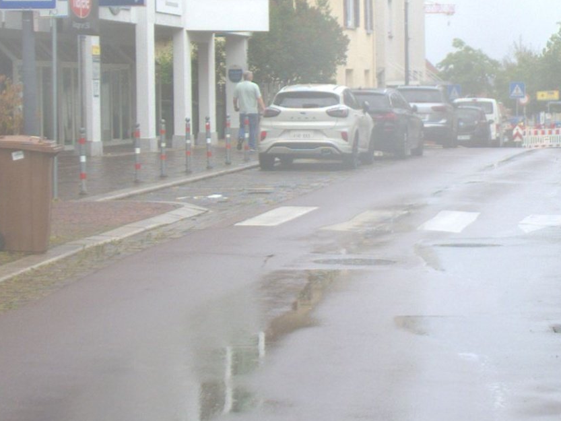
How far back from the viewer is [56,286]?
1852 cm

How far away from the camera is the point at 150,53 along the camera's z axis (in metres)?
61.2

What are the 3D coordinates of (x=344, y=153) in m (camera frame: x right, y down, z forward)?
(1.15, -1.02, 41.59)

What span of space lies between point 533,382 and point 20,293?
6.46 meters

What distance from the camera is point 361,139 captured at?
41.3 meters

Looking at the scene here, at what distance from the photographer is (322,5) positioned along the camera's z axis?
64.8 meters

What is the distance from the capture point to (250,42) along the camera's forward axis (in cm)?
6399

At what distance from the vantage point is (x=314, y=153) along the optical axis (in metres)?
41.5

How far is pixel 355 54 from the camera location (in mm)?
64370

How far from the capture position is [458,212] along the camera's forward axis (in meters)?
29.0

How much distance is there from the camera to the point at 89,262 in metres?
20.9

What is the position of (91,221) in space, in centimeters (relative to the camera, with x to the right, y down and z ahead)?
(-215, 13, 2627)

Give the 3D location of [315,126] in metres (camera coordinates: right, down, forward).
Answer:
(0.63, -1.50, 41.36)
